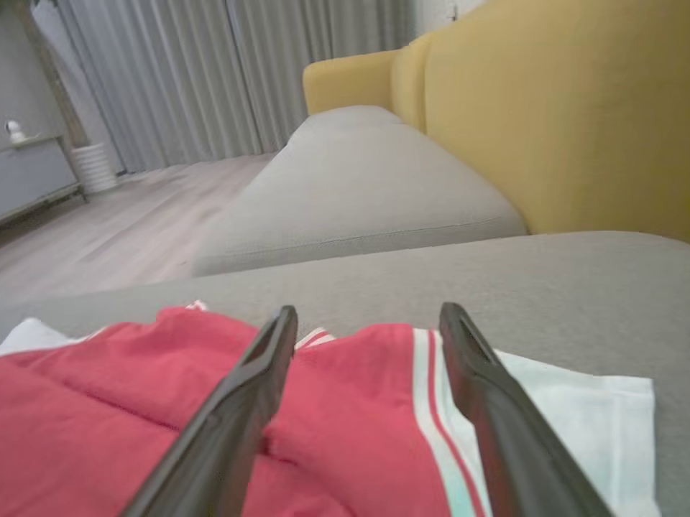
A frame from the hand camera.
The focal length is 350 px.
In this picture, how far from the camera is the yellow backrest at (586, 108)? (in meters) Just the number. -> 0.43
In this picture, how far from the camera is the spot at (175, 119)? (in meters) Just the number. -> 3.53
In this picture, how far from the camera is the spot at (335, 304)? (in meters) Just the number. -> 0.29
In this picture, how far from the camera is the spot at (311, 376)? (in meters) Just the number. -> 0.18
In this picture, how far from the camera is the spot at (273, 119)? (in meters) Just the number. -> 3.51
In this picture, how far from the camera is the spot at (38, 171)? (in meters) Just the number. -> 2.34
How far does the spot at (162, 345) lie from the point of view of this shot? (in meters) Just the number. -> 0.21
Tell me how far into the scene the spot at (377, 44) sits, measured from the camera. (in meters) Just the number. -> 3.23
